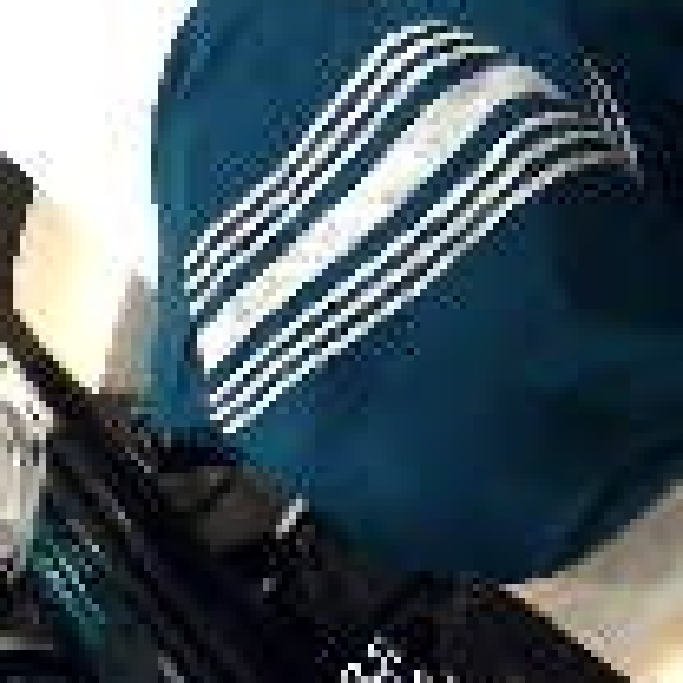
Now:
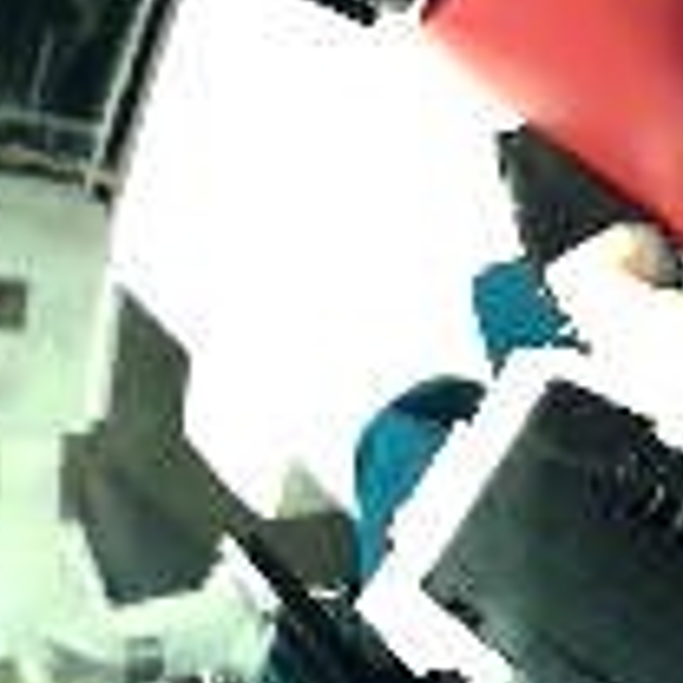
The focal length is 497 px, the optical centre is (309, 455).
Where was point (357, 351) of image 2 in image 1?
hidden
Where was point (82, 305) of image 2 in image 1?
out of view
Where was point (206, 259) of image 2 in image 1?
[41, 39]
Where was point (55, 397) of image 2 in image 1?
out of view
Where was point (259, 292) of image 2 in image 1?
[91, 50]
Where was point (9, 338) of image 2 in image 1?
out of view
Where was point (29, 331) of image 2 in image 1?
out of view
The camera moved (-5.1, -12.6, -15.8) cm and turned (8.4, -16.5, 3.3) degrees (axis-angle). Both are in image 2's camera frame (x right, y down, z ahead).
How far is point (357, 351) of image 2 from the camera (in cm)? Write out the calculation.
Match in image 1: hidden, so can't triangulate
Depth: about 52.8 cm
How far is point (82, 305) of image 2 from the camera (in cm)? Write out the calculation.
Match in image 1: out of view, so can't triangulate
Depth: about 323.3 cm
